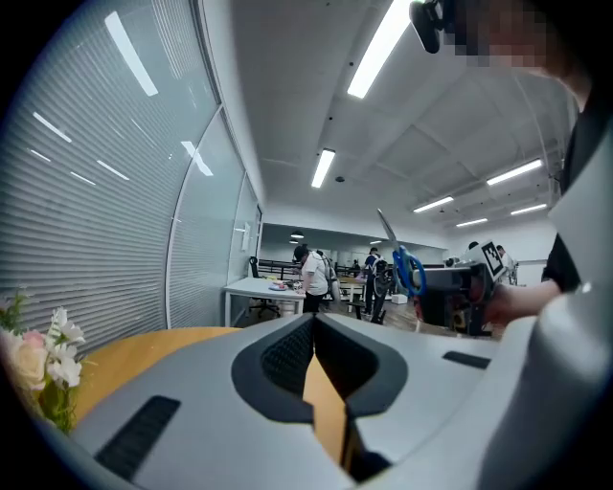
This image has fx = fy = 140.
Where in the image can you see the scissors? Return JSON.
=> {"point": [409, 271]}
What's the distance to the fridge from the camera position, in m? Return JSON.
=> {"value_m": null}
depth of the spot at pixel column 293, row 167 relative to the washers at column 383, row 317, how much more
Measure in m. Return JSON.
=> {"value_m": null}
